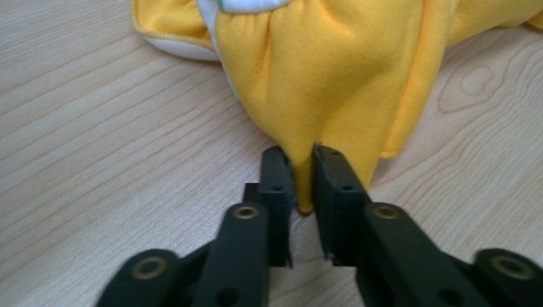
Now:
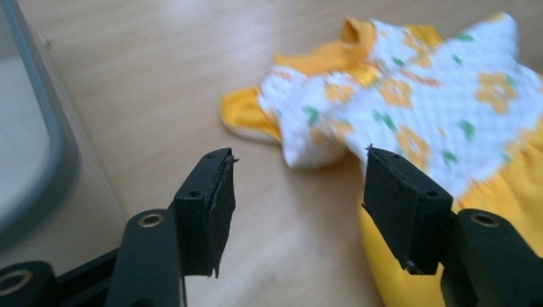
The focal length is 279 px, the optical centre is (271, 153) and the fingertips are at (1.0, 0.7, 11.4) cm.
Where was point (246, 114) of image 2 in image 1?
[175, 16]
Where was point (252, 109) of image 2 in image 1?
[185, 8]
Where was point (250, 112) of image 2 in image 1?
[180, 13]
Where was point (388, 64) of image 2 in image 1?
out of view
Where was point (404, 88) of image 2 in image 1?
out of view
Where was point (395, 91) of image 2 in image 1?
out of view
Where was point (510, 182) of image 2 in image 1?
out of view
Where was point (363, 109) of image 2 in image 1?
out of view
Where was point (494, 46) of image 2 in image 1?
out of view
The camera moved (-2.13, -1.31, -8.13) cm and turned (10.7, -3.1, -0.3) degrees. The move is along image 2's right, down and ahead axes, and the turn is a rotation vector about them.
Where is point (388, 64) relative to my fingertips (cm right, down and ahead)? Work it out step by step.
Match in image 1: out of view, so can't triangulate
Estimated depth ≈ 25.1 cm
Right of the camera = (x - centre x) · depth / focal length = (388 - 271) · 25.1 / 279 = 10.5 cm
Down from the camera = (y - centre y) · depth / focal length = (64 - 153) · 25.1 / 279 = -8.0 cm
Offset = (right, down, depth) - fingertips = (10.5, -8.0, 25.1) - (1.0, 0.7, 11.4) = (9.5, -8.7, 13.7) cm
Between the fingers? no
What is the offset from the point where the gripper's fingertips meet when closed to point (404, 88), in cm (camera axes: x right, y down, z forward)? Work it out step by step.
Match in image 1: out of view, so can't triangulate
Estimated depth ≈ 19.3 cm
Right of the camera = (x - centre x) · depth / focal length = (404 - 271) · 19.3 / 279 = 9.2 cm
Down from the camera = (y - centre y) · depth / focal length = (88 - 153) · 19.3 / 279 = -4.5 cm
Offset = (right, down, depth) - fingertips = (9.2, -4.5, 19.3) - (1.0, 0.7, 11.4) = (8.2, -5.2, 7.9) cm
Between the fingers? no
